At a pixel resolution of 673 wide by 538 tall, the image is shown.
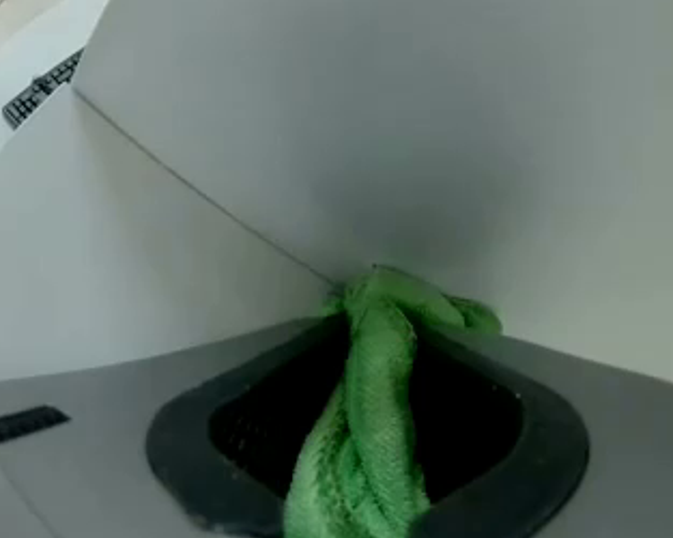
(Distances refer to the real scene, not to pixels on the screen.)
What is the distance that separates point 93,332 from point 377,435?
0.079 meters

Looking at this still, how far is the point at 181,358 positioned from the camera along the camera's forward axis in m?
0.082

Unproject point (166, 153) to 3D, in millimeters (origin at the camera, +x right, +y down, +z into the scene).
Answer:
(-44, -27, 76)

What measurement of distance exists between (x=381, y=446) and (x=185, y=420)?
5.8cm

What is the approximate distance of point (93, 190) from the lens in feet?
0.229

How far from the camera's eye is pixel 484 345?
87 millimetres

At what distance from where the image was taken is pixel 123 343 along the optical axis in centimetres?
7.6

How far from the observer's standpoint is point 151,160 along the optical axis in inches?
3.07

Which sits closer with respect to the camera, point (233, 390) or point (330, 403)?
point (233, 390)

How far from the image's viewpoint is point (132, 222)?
0.253 feet

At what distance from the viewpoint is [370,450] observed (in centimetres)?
9.7

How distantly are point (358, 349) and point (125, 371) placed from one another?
62mm

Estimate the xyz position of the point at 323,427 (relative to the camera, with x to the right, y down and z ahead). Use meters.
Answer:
(-0.005, 0.051, 0.108)

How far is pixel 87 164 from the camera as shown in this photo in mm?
68

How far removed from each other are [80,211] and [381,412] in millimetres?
94

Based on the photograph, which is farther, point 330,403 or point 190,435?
point 330,403

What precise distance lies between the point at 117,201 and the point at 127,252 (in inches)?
0.51

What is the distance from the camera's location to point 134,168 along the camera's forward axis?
76 mm

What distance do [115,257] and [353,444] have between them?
8.4cm

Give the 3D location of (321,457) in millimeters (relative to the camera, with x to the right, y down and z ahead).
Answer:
(-6, 60, 104)
